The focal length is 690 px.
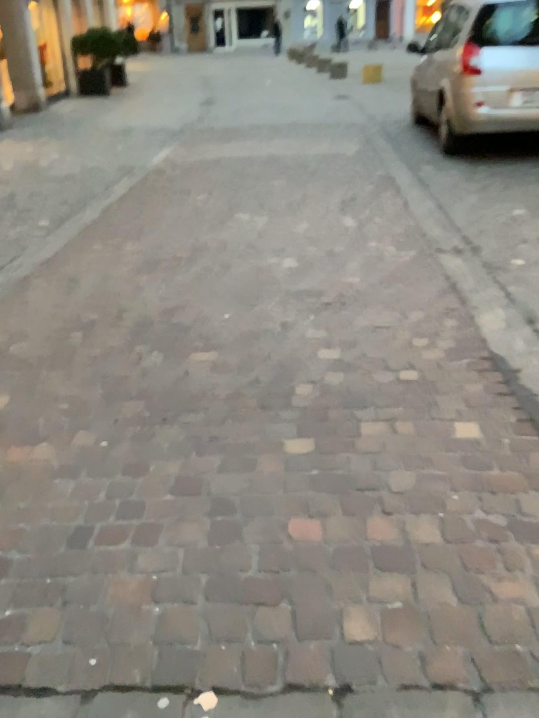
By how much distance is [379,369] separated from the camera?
2.93m

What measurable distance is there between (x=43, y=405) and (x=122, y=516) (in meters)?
0.89

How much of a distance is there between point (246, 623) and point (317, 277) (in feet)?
8.61

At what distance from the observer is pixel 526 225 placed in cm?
474

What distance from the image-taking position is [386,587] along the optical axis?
5.75 ft

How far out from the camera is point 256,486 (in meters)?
2.19

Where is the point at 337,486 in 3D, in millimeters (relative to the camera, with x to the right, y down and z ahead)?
(213, 399, 2168)

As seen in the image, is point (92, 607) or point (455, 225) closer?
point (92, 607)

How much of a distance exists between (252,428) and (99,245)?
277cm

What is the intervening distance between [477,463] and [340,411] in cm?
56

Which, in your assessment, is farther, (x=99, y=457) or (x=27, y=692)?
(x=99, y=457)

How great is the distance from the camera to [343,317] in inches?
137

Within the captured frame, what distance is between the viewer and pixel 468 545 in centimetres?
189

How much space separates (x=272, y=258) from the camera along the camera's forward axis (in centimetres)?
433

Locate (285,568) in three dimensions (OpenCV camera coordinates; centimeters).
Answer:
(4, 55, 184)

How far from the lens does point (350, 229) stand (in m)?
4.78

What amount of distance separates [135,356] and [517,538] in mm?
1865

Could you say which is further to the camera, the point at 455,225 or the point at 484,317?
the point at 455,225

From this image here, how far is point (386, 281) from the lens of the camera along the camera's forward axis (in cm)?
396

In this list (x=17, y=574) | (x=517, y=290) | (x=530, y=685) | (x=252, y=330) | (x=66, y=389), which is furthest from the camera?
(x=517, y=290)

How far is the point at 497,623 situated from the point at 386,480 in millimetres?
630

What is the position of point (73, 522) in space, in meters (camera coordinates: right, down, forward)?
(-0.58, 0.48, 2.07)

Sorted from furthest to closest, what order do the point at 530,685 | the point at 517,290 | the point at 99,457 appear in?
the point at 517,290
the point at 99,457
the point at 530,685
